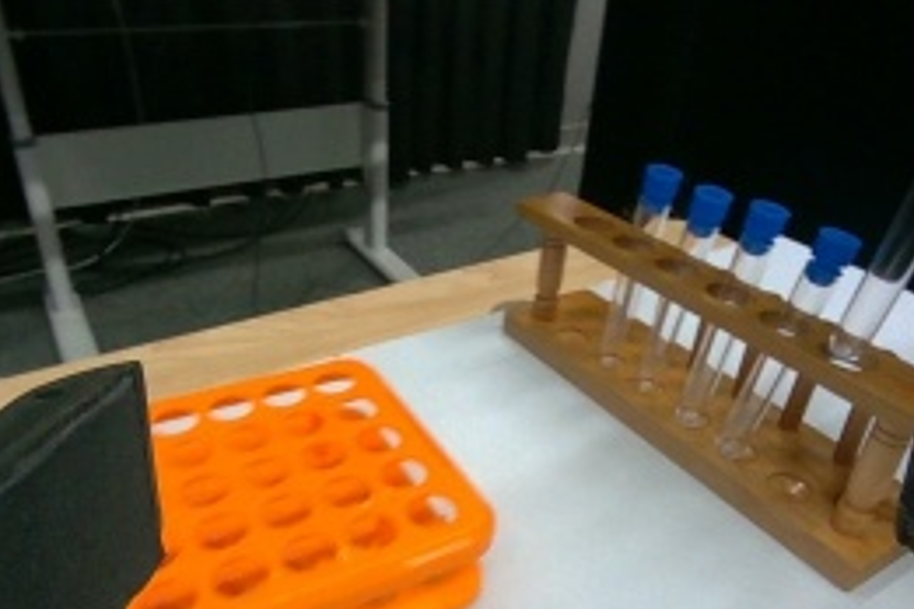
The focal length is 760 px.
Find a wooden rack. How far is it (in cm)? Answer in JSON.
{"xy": [814, 488], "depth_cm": 33.9}
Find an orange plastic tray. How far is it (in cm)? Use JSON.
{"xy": [327, 523], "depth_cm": 25.8}
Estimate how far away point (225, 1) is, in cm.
186.8
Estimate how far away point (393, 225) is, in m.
2.185
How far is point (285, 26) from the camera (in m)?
1.990
